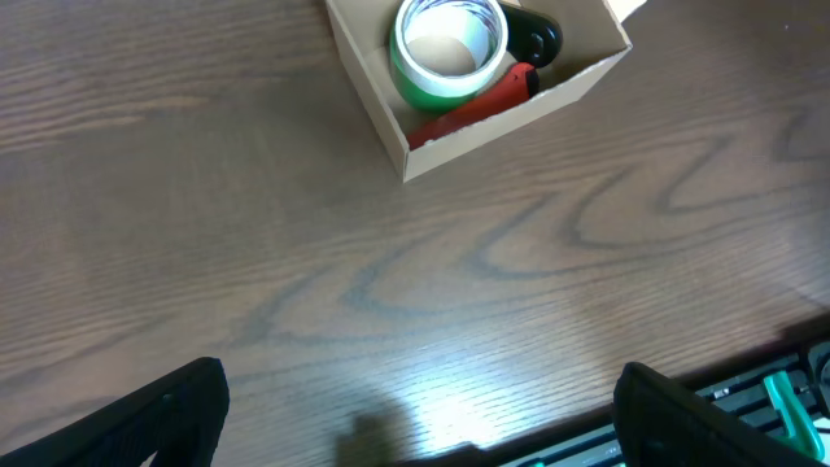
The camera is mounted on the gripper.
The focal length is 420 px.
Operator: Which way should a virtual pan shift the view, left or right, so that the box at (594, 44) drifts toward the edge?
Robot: left
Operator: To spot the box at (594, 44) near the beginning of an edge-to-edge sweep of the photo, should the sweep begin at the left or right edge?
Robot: right
